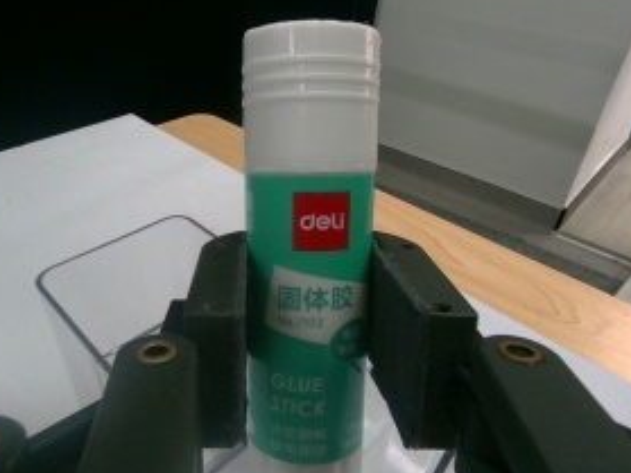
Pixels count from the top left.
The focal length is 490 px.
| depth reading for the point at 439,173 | 70.8 inches |
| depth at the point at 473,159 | 67.6 inches |
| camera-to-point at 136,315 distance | 11.2 inches |
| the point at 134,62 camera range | 32.6 inches |
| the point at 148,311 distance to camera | 11.4 inches |
